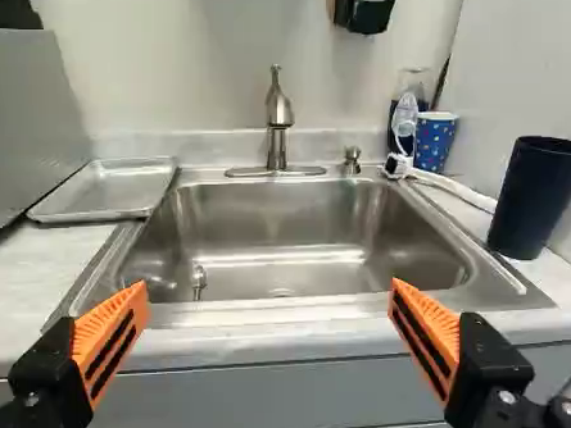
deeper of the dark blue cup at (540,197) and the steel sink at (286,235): steel sink
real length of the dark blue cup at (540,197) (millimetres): 184
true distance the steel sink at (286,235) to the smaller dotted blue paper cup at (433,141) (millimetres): 411
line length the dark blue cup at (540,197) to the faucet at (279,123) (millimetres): 485
